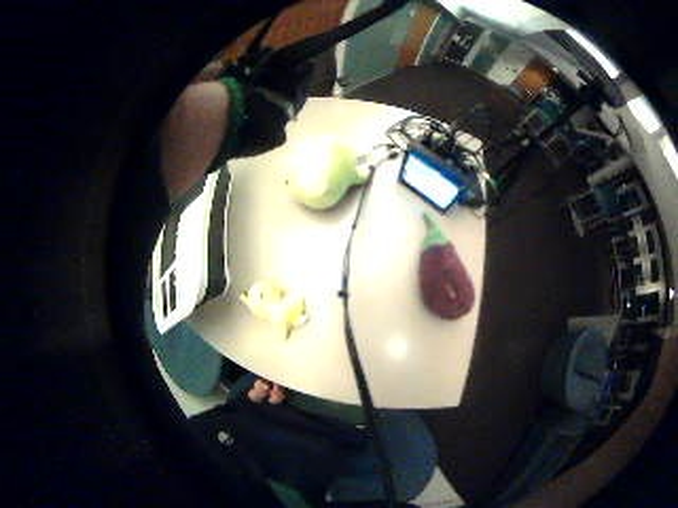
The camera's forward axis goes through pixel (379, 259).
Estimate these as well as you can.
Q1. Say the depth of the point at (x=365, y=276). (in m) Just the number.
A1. 0.290

